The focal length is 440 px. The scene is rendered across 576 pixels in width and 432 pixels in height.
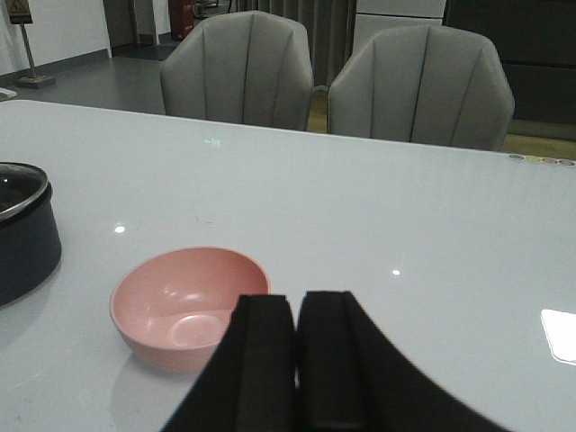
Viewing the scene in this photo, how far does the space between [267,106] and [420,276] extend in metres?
0.97

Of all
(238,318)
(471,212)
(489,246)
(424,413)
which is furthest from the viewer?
(471,212)

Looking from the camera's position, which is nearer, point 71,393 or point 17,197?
point 71,393

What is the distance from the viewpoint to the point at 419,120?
1.26 m

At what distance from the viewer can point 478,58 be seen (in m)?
1.16

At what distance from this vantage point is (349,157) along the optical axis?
80.4 cm

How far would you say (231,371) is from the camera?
83 millimetres

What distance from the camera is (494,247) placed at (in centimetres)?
56.1

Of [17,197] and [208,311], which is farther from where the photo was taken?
[17,197]

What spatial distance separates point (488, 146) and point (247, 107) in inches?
28.30

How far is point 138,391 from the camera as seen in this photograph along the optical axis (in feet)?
1.20

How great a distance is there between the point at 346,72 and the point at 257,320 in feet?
3.92

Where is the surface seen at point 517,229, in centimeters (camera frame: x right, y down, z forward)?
(31.1, 3.2, 60.1)

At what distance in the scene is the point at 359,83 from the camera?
48.12 inches

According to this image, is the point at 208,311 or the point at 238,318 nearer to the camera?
the point at 238,318

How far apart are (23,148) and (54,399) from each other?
59.4 cm

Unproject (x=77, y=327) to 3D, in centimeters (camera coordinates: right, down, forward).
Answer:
(-19.7, 11.6, 42.5)

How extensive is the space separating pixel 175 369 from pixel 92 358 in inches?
3.49

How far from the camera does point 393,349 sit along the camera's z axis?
3.48 inches

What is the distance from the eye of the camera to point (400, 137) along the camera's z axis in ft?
4.23

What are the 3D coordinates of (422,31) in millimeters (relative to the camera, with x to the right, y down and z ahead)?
(378, -479, 1231)

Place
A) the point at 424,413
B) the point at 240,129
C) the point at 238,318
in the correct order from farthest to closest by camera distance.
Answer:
1. the point at 240,129
2. the point at 238,318
3. the point at 424,413

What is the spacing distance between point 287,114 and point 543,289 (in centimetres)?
93.8
